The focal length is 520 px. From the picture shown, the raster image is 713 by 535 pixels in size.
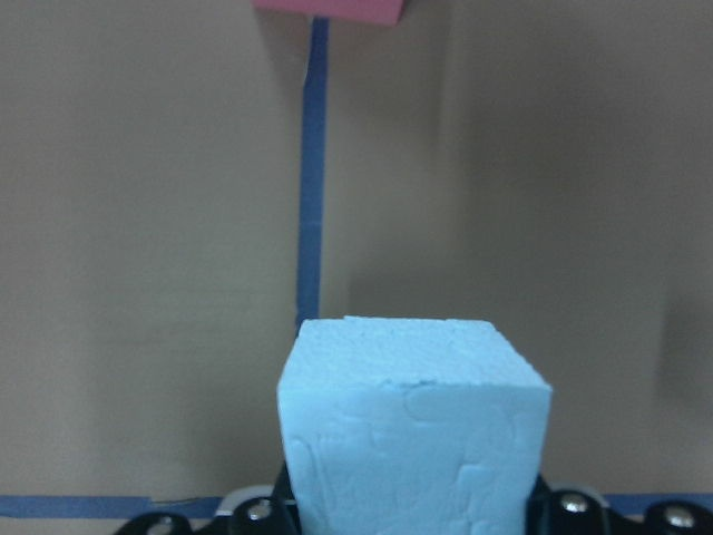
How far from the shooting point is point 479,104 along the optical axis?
18.9cm

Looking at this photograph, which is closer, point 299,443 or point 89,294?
point 299,443

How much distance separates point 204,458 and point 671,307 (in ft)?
0.621

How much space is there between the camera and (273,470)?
0.129 meters

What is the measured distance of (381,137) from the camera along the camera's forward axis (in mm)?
189

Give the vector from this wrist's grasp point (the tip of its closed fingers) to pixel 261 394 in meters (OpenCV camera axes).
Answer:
(-0.050, -0.010, 0.037)

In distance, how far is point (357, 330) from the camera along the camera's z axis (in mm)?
149

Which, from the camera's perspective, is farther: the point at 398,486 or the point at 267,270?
the point at 267,270

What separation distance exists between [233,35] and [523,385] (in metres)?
0.152

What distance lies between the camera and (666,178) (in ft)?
0.637

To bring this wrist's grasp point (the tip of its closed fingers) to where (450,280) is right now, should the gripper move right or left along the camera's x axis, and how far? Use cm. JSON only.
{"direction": "right", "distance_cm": 2.2}

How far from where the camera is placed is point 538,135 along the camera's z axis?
191mm

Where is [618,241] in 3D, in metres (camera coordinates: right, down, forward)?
(0.098, -0.011, 0.196)

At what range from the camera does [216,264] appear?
0.192 metres

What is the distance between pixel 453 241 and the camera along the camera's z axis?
194mm

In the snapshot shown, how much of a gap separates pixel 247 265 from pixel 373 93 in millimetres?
78

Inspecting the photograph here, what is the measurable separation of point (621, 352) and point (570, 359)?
0.020m

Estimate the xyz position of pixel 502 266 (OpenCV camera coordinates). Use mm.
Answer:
(54, -1, 196)

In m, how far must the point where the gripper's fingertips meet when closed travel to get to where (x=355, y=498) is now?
0.049

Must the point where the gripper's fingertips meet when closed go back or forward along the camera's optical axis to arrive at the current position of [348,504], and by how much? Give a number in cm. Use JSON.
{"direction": "back", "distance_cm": 4.6}

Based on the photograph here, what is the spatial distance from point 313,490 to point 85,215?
13.5cm

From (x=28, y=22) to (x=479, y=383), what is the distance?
7.61 inches

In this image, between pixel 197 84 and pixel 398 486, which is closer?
pixel 398 486

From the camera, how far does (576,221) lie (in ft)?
0.639

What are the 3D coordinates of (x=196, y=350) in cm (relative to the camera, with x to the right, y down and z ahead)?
(-6.1, 3.0, 19.5)
